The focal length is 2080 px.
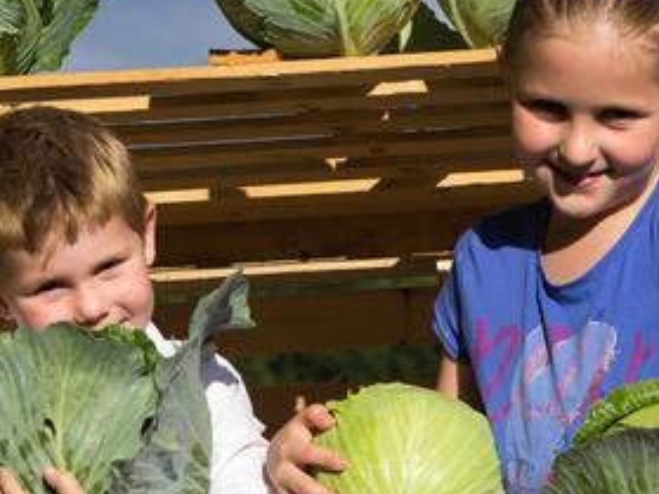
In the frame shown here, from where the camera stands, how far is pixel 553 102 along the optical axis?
3.83m

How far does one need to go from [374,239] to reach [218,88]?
7.23ft

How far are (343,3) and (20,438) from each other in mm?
1694

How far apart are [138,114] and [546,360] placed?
5.46 feet

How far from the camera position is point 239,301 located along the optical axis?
3982mm

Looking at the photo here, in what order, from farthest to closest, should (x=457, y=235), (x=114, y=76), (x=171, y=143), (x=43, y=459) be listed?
(x=457, y=235) > (x=171, y=143) > (x=114, y=76) > (x=43, y=459)

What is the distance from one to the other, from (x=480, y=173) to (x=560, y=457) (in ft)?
9.73

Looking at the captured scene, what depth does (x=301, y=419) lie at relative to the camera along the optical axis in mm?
3874

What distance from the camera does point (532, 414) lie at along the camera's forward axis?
13.0 ft

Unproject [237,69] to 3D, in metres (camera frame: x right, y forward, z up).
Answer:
(-0.21, 4.77, 0.41)

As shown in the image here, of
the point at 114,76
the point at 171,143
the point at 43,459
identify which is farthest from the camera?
the point at 171,143

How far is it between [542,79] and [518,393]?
616mm

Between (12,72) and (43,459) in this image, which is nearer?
(43,459)

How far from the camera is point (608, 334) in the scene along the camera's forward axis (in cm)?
391

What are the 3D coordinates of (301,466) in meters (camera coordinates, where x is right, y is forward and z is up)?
(-0.05, 3.86, -0.41)

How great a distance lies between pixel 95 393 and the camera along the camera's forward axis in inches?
144

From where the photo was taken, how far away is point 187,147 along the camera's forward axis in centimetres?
594

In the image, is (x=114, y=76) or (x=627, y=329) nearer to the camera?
(x=627, y=329)

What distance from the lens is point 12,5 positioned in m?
5.20

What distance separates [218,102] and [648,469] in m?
2.06

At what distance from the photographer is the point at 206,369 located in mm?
4115

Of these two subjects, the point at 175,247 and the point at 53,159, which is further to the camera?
the point at 175,247

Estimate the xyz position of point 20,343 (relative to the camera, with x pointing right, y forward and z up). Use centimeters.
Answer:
(-54, 365, -17)
